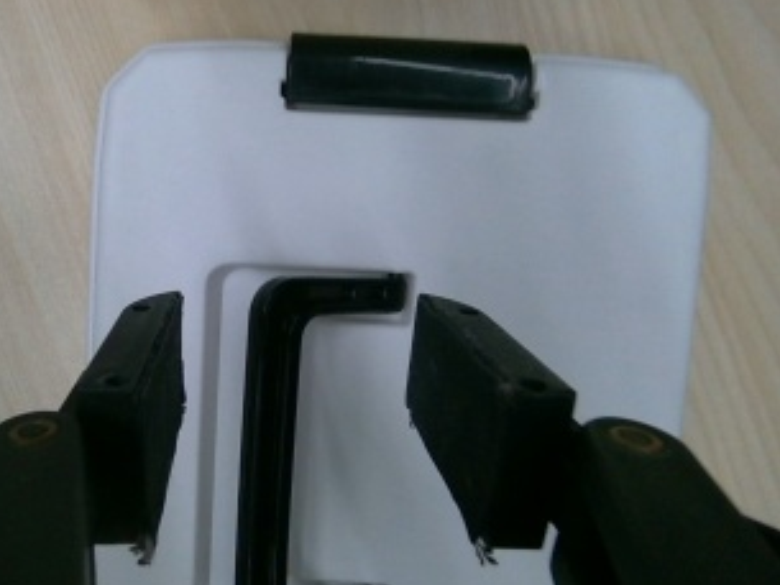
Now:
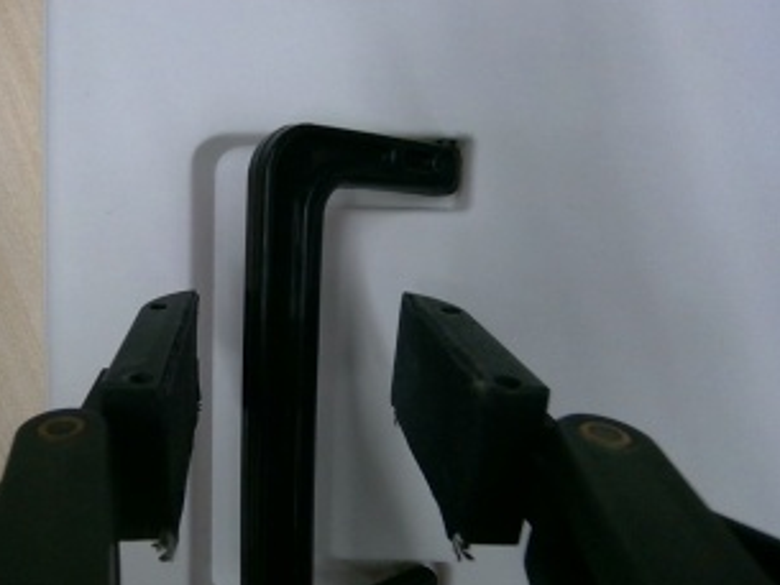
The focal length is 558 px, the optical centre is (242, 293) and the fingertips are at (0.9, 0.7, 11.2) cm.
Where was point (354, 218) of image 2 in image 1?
[326, 335]
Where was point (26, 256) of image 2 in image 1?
[69, 333]
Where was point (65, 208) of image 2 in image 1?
[108, 310]
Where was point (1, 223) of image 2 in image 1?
[49, 306]
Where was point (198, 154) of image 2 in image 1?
[211, 276]
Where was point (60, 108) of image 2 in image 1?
[107, 237]
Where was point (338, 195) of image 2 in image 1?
[314, 321]
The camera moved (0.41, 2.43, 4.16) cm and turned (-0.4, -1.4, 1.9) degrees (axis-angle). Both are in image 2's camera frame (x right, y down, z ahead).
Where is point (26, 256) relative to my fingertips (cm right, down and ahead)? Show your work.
Match in image 1: (69, 333)
Lens distortion: small
Corrected for the turn = (69, 333) rotated by (0.4, 1.4, -1.9) degrees = (85, 334)
Shift in y = 334 − 256 = 78 px
Pixels from centre = 334 − 293 = 41 px
Depth = (focal length × move down − pixels from centre × move ahead) ÷ shift = (558 × 2.43 − 41 × 4.16) ÷ 78 = (1355.94 − 170.56) ÷ 78 = 1185.38 ÷ 78 = 15.2 cm
Right of the camera = (x − centre x) × depth ÷ focal length = (26 − 242) × 15.2 ÷ 558 = -5.9 cm
Down from the camera = (y − centre y) × depth ÷ focal length = (256 − 293) × 15.2 ÷ 558 = -1.0 cm
Offset = (right, down, depth) − fingertips = (-5.9, -1.0, 15.2) − (0.9, 0.7, 11.2) = (-6.8, -1.7, 4.0) cm
Between the fingers? no
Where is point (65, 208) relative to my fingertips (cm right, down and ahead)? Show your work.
Match in image 1: (108, 310)
Lens distortion: small
Corrected for the turn = (108, 310) rotated by (0.4, 1.4, -1.9) degrees = (123, 310)
Shift in y = 310 − 208 = 102 px
Pixels from centre = 310 − 293 = 17 px
Depth = (focal length × move down − pixels from centre × move ahead) ÷ shift = (558 × 2.43 − 17 × 4.16) ÷ 102 = (1355.94 − 70.72) ÷ 102 = 1285.22 ÷ 102 = 12.6 cm
Right of the camera = (x − centre x) × depth ÷ focal length = (65 − 242) × 12.6 ÷ 558 = -4.0 cm
Down from the camera = (y − centre y) × depth ÷ focal length = (208 − 293) × 12.6 ÷ 558 = -1.9 cm
Offset = (right, down, depth) − fingertips = (-4.0, -1.9, 12.6) − (0.9, 0.7, 11.2) = (-4.9, -2.6, 1.4) cm
Between the fingers? no
